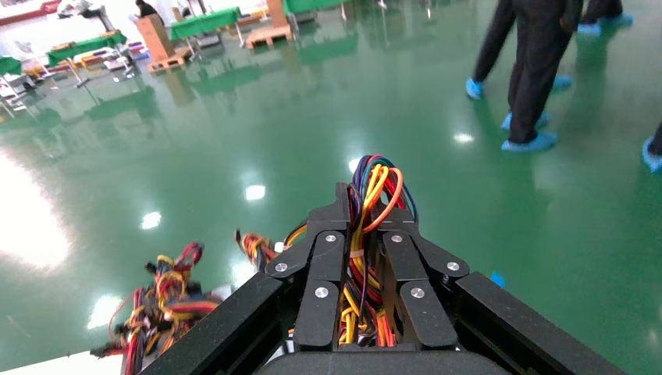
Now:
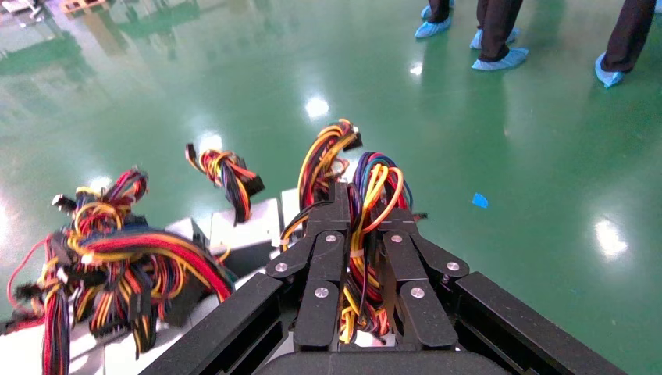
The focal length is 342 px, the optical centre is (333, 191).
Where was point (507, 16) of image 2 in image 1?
[535, 103]
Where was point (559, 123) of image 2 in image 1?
[584, 208]
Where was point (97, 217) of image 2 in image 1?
[171, 282]
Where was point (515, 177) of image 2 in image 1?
[534, 258]
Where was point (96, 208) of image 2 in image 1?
[170, 275]
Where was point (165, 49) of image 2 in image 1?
[227, 104]
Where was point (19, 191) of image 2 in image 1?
[91, 222]
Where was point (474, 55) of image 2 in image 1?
[504, 136]
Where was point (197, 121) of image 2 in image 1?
[245, 175]
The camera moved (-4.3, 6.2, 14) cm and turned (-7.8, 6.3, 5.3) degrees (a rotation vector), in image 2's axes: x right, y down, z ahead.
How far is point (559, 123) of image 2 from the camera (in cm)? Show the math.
In image 1: (584, 208)
Lens distortion: small
Corrected for the turn = (584, 208) rotated by (7.8, -6.3, -5.3) degrees = (530, 142)
Parallax in x = 530 - 559 = -29 px
Pixels from centre = 530 - 333 = 197 px
Depth = (focal length * move right - pixels from centre * move ahead) / parallax = (342 * (-4.3) - 197 * 14) / (-29) = (-1470.6 - 2758) / (-29) = -4228.6 / (-29) = 145.8 cm
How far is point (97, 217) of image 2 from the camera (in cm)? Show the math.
In image 1: (171, 282)
Lens distortion: small
Corrected for the turn = (171, 282) rotated by (7.8, -6.3, -5.3) degrees = (136, 254)
Parallax in x = 136 - 97 = 39 px
Pixels from centre = 136 - 333 = -197 px
Depth = (focal length * move right - pixels from centre * move ahead) / parallax = (342 * (-4.3) - (-197) * 14) / 39 = (-1470.6 - (-2758)) / 39 = 1287.4 / 39 = 33.0 cm
